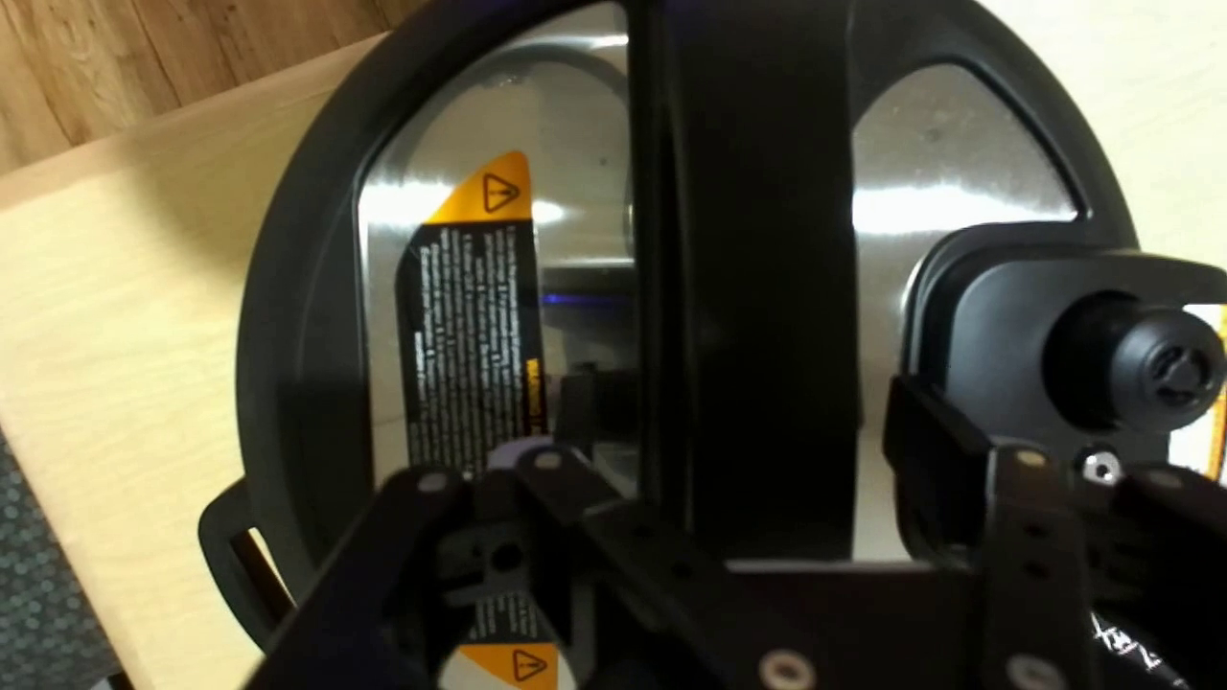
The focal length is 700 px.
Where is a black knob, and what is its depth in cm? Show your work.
Pixel: (1135, 362)
Edges: (1131, 427), (1139, 302)
Apparent size = sqrt((1139 - 1131)**2 + (427 - 302)**2) = 125 px
Actual size ~ 2.8 cm
Distance from the camera = focal length * actual size / apparent size = 700 * 2.8 / 125 = 15.7 cm
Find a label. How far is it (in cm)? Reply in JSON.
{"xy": [1199, 442], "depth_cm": 18.0}
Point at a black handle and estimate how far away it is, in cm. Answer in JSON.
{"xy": [249, 586], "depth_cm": 25.2}
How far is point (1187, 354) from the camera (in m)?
0.15
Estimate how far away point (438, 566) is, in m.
0.11
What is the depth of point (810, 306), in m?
0.13
